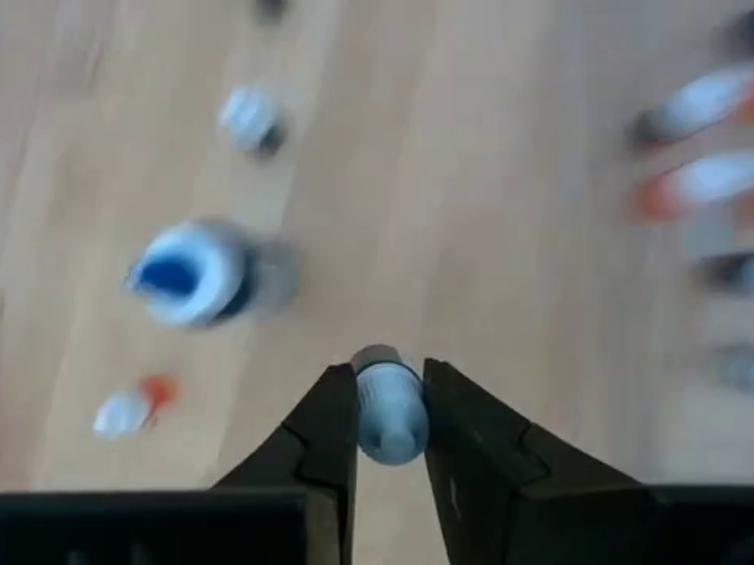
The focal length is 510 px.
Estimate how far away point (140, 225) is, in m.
0.247
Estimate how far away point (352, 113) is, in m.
0.236
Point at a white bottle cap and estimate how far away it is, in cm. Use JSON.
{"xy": [123, 413], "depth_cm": 20.9}
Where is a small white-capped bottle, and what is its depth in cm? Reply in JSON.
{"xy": [248, 115], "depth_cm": 20.3}
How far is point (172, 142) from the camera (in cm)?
24.6
